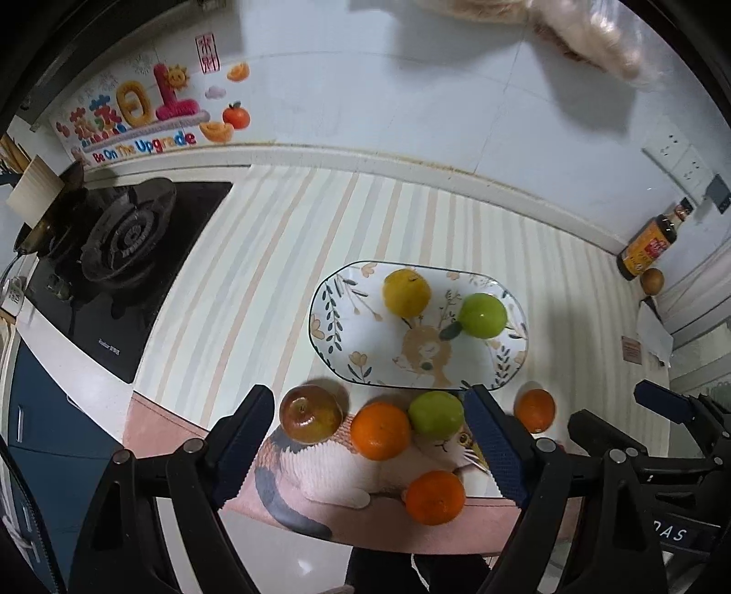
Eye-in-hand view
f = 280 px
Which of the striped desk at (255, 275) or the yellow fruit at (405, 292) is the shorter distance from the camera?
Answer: the yellow fruit
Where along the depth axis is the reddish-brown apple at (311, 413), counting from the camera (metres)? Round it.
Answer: 0.25 m
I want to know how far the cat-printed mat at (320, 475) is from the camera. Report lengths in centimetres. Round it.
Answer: 27 cm
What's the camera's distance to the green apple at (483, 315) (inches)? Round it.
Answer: 12 in
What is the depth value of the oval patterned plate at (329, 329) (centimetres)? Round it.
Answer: 33 cm
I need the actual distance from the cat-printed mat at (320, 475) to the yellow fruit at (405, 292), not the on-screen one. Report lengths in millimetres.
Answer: 229 mm
